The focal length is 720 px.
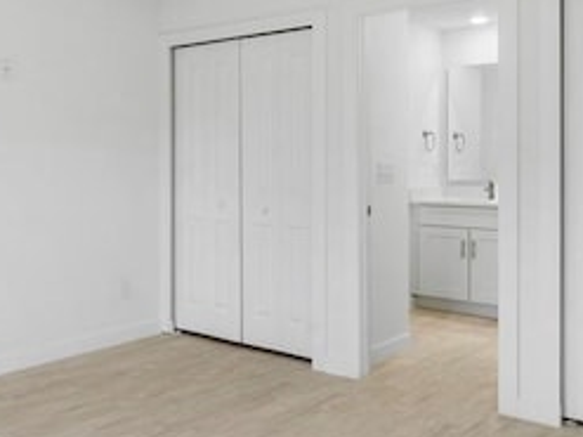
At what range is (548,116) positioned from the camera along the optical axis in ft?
12.6

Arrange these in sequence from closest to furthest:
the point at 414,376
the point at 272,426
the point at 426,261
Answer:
the point at 272,426
the point at 414,376
the point at 426,261

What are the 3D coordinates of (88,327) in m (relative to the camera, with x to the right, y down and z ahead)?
(-1.44, 0.76, 4.97)

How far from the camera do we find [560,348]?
3.94m

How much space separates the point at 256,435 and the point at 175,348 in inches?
65.2

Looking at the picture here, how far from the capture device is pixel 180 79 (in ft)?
17.8

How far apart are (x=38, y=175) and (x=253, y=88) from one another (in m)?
1.60

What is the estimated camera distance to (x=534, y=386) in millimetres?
3990

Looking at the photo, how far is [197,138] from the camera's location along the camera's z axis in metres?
5.37

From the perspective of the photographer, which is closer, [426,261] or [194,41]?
[194,41]

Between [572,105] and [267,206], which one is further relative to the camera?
[267,206]

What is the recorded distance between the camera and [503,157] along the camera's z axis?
3.99 meters

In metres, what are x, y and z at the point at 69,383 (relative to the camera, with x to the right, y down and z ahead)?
(-1.34, 0.99, 4.26)

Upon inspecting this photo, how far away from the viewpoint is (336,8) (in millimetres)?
4518

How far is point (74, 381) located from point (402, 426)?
1.91m

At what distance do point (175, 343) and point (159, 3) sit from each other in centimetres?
257

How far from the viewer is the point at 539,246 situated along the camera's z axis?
3918 mm

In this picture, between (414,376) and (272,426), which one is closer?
(272,426)

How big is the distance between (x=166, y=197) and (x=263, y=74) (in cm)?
125

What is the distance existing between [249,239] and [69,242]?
1.26 metres

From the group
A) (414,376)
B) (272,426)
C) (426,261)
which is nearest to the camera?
(272,426)

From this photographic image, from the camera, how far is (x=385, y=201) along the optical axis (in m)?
5.07

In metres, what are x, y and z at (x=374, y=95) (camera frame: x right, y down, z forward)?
(0.51, -0.81, 4.80)
